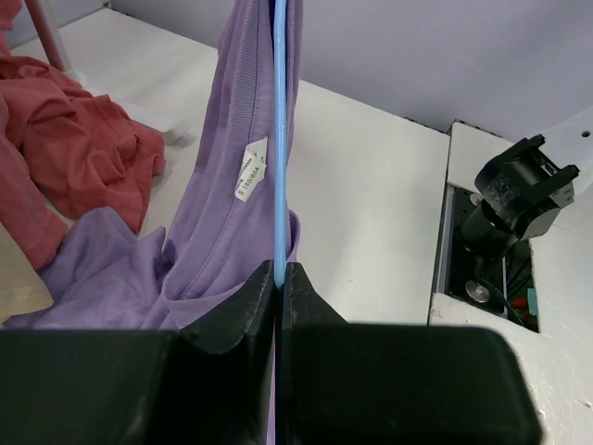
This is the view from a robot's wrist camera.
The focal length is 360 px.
**Give me the depth of the spot at pixel (13, 260). [centimeters]**
24.0 centimetres

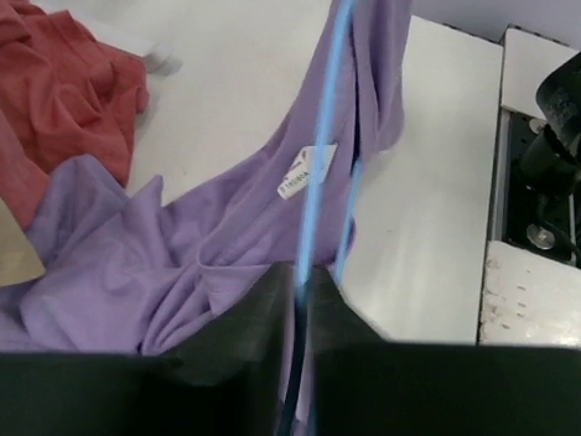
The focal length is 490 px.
**Give me the depth of the spot at pixel (458, 148). [centimeters]**
52.9 centimetres

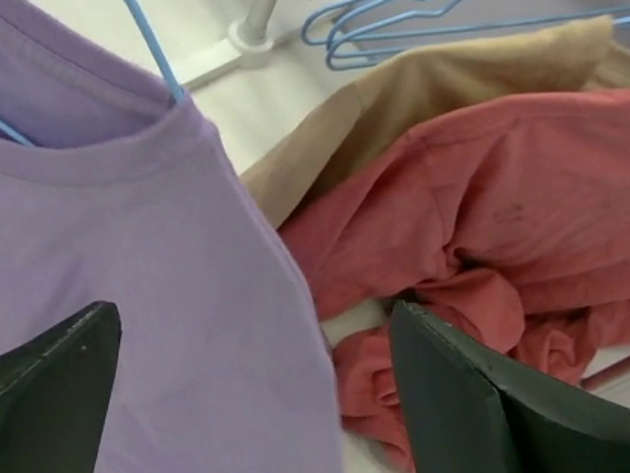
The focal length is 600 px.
**Give me the depth of the spot at pixel (346, 63). [centimeters]**
78.0 centimetres

